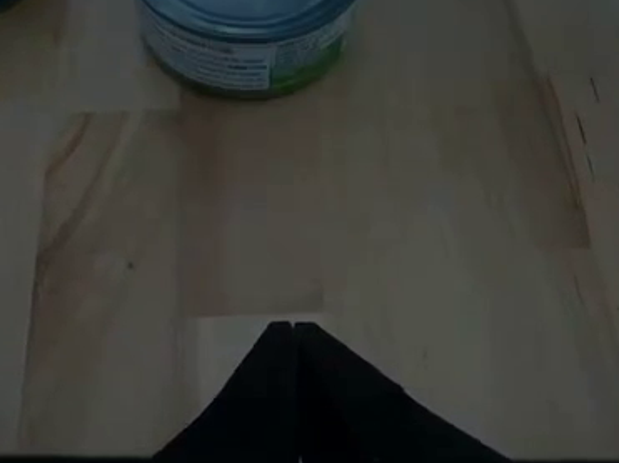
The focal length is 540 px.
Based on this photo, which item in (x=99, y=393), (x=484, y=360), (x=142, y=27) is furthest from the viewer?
(x=142, y=27)

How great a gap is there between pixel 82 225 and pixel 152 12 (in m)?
0.074

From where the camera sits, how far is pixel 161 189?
0.180 m

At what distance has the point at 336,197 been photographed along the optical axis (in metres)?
0.188

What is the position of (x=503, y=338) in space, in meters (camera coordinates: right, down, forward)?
(0.059, 0.034, 0.175)

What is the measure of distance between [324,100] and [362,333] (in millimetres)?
88

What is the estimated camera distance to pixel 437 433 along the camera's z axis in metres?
0.063

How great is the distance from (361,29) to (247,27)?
0.063 m

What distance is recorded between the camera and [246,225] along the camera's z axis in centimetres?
17.9

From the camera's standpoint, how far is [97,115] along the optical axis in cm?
19.0

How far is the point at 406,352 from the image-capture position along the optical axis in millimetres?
169

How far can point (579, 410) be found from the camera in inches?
6.63

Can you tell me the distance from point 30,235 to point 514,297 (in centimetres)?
15.8

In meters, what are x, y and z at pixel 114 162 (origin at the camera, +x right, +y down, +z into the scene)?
(-0.068, -0.024, 0.182)

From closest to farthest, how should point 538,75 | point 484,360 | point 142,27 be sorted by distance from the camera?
1. point 484,360
2. point 142,27
3. point 538,75

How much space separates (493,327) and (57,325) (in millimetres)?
135

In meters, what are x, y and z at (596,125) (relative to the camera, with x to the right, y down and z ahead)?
(0.105, -0.039, 0.215)

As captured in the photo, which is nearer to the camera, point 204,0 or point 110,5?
point 204,0

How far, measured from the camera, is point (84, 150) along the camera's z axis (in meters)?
0.183

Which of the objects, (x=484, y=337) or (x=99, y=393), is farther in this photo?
(x=484, y=337)

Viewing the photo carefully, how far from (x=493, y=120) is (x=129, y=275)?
5.62 inches

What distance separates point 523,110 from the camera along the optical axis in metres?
0.214

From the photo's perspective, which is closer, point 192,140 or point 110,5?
point 192,140
